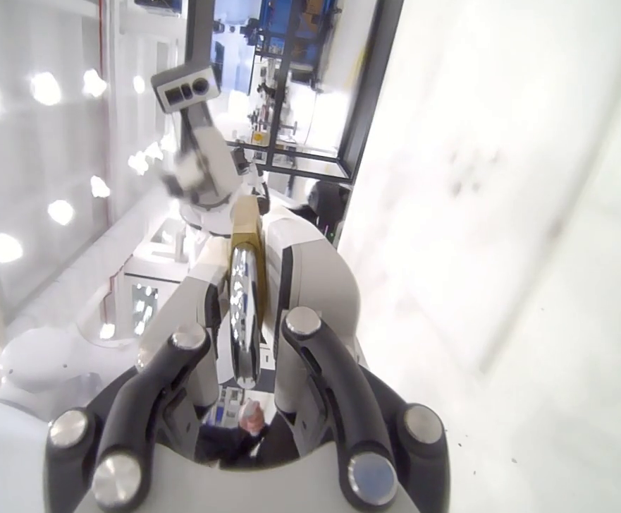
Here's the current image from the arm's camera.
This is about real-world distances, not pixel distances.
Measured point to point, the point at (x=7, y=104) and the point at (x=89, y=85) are 138.0 centimeters apart.
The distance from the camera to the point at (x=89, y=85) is 427.3 centimeters.
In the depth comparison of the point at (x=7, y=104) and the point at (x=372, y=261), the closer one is the point at (x=372, y=261).
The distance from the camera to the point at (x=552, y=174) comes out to 22.1 centimeters.
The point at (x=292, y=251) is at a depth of 10.2 centimeters.
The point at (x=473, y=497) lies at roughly 24.1 centimeters from the camera.
